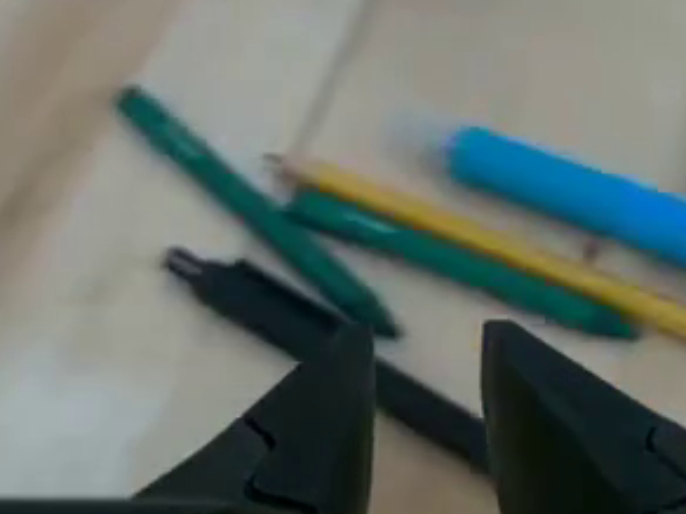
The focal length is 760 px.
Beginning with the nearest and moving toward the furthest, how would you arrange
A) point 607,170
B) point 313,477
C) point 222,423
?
point 313,477, point 222,423, point 607,170

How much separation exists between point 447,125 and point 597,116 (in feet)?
0.136

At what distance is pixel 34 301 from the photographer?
17.5 centimetres

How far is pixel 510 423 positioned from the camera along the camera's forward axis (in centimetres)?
8.9

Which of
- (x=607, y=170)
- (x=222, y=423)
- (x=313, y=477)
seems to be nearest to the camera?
(x=313, y=477)

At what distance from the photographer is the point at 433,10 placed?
0.679ft

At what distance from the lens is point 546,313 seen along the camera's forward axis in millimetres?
178

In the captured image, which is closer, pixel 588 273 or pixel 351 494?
pixel 351 494

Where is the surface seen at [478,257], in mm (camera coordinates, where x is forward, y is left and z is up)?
(180, -32, 0)

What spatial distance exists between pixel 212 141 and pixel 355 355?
11.1cm

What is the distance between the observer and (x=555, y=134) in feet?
0.649

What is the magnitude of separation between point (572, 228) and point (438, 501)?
0.242 feet

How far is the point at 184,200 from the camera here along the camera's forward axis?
185 millimetres

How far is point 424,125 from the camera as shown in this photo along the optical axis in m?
0.196

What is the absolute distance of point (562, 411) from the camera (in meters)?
0.076

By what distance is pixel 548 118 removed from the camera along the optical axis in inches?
7.84

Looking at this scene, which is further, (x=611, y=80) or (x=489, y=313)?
(x=611, y=80)

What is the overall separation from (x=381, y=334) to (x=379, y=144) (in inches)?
1.94

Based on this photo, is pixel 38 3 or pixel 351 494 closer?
pixel 351 494

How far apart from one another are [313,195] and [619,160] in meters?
0.081

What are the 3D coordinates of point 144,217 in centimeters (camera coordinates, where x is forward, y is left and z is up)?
(18.3, 4.7, 1.0)

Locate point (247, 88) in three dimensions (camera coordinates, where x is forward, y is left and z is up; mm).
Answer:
(196, 24, 44)
